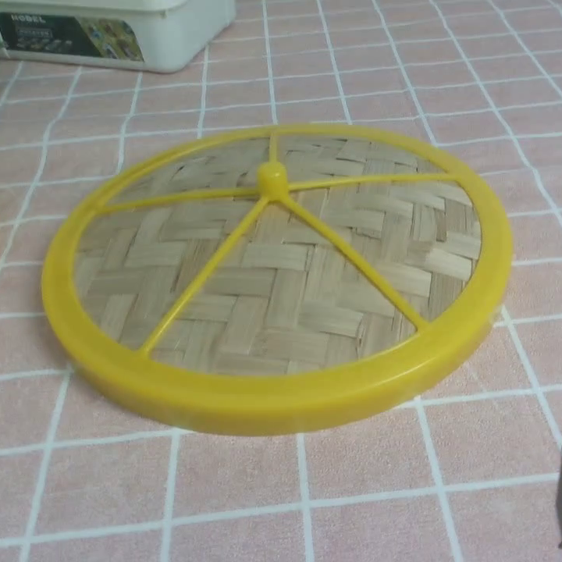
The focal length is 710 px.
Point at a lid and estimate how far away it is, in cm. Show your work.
Location: (275, 274)
Edges: (46, 312), (512, 248)
Size in the image = sqrt((512 - 46)**2 + (312 - 248)**2) = 470 px
Actual size ~ 21.4 cm
Depth = focal length * actual size / size in the image = 710 * 21.4 / 470 = 32.3 cm
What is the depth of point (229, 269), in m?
0.324
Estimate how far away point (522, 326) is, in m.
0.321
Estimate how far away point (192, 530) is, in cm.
25.8
